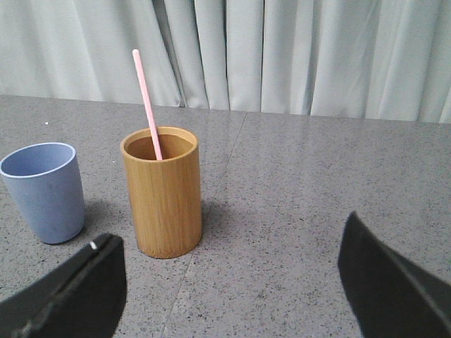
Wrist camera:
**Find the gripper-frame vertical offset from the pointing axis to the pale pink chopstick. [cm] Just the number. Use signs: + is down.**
-4.2

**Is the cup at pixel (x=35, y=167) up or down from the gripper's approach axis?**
down

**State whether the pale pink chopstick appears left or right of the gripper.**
left

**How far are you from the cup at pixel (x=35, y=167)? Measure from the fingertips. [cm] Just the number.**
37.8

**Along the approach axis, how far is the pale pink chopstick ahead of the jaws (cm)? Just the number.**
29.9

